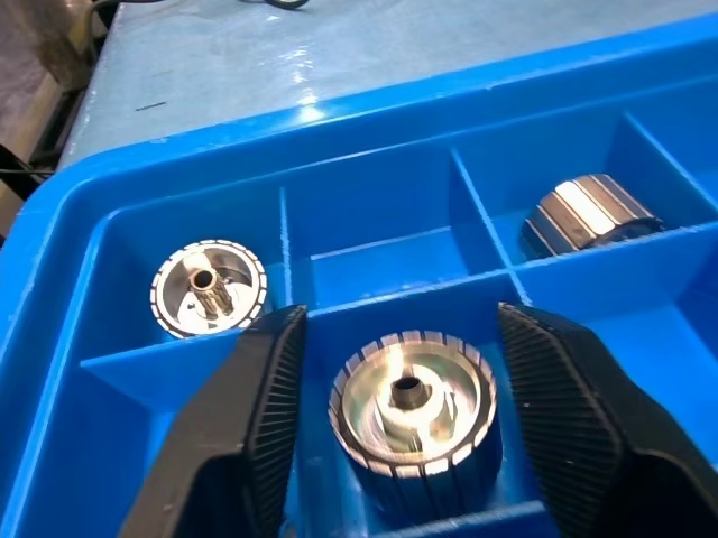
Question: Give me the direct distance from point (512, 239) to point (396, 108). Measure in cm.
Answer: The straight-line distance between point (512, 239) and point (396, 108) is 6.0 centimetres.

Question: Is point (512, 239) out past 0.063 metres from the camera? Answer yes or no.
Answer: Yes.

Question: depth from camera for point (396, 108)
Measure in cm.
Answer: Along the camera's viewing axis, point (396, 108) is 12.3 centimetres out.

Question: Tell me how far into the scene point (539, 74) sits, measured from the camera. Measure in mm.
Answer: From the viewpoint of this photo, point (539, 74) is 123 millimetres away.

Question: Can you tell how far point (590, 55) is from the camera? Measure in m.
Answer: Point (590, 55) is at a depth of 0.123 metres.

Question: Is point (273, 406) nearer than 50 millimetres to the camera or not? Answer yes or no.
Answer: No.

